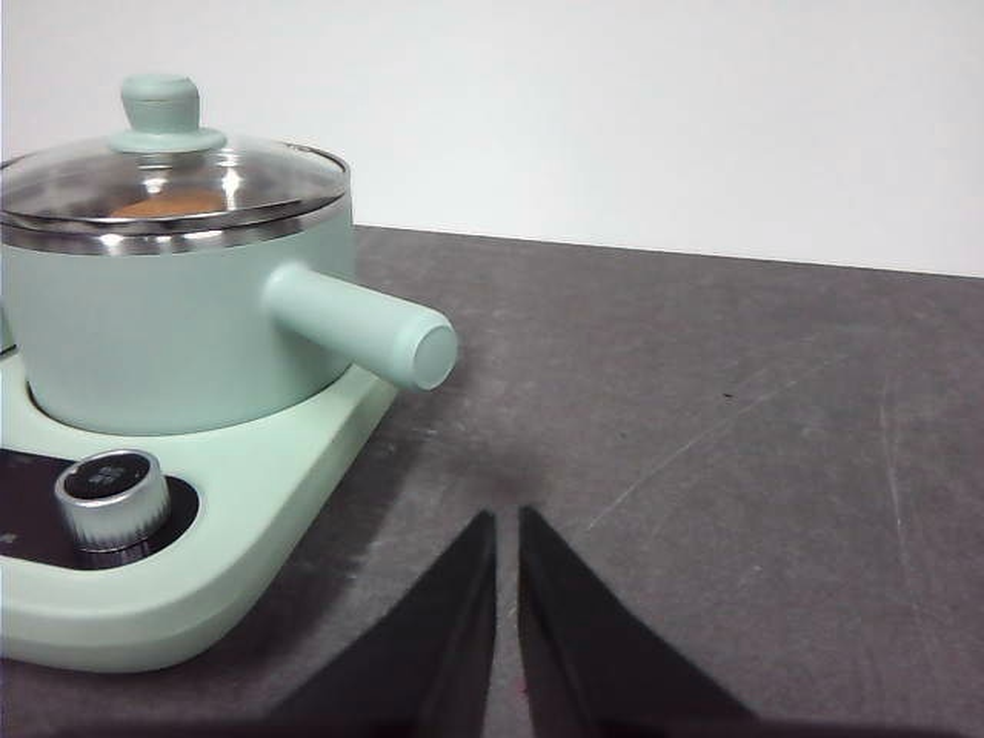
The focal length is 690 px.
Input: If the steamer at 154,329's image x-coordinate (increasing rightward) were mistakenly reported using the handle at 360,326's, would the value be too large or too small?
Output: too large
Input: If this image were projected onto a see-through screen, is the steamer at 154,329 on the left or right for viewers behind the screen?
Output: right
